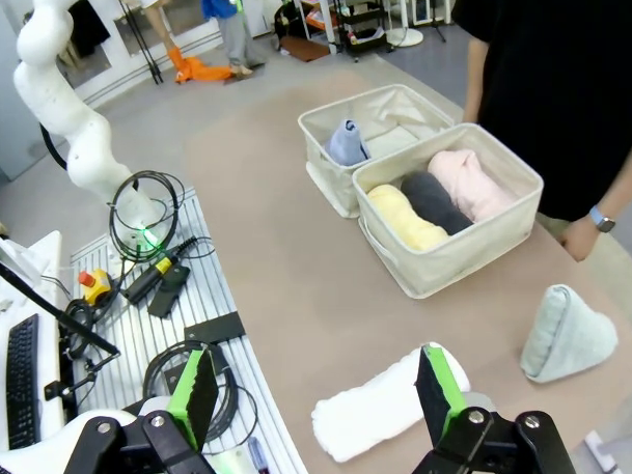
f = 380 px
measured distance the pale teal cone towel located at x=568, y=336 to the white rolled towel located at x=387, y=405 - 26cm
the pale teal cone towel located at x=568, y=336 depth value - 40cm
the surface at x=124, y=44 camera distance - 332cm
